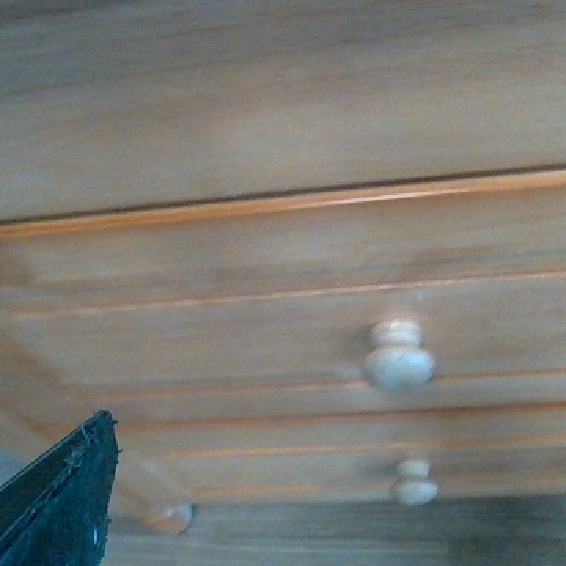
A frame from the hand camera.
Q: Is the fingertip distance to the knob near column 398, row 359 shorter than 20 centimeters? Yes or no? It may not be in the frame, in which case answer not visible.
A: yes
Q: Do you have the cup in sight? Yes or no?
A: no
